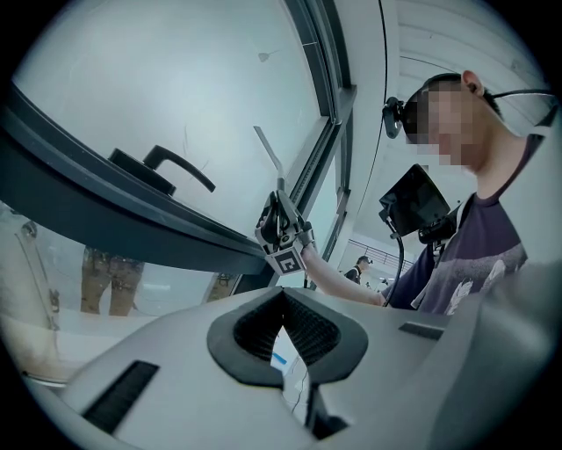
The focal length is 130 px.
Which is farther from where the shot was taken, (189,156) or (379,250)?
(379,250)

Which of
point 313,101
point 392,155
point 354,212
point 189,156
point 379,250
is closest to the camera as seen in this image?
point 189,156

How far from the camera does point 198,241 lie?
0.740ft

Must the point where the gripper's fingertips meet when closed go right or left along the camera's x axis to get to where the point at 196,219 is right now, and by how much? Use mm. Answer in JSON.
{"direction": "left", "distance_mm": 164}

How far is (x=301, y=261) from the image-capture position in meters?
0.255

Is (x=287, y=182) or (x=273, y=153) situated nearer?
(x=273, y=153)

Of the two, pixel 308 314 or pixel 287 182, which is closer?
pixel 308 314

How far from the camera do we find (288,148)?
487mm

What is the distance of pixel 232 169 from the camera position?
314 mm

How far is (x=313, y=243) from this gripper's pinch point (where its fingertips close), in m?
0.210

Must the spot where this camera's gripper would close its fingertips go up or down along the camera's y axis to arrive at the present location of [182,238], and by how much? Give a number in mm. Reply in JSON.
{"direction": "up", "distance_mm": 28}

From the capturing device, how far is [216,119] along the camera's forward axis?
22.6cm

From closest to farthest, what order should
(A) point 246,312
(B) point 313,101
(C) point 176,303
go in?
(A) point 246,312, (C) point 176,303, (B) point 313,101

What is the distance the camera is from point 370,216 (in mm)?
2743

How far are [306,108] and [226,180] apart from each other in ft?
1.697

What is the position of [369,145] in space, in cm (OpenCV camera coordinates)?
(104.1, -93.4, 127.9)

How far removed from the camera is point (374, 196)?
209.8cm

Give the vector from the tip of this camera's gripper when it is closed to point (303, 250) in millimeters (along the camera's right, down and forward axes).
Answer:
(41, 6, 185)

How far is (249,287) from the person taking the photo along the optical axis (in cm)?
47.5

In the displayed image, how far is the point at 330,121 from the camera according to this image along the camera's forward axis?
58.5 centimetres

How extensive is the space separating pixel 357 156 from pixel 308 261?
179.9 centimetres

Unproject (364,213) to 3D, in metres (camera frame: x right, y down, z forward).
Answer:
(1.862, -0.241, 2.690)

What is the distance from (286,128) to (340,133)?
392mm

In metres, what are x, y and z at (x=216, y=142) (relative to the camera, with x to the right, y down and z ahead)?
(-0.144, -0.180, 0.250)

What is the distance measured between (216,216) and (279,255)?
189 mm

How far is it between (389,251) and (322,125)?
4158 millimetres

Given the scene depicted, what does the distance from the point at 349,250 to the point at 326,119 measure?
3.489 m
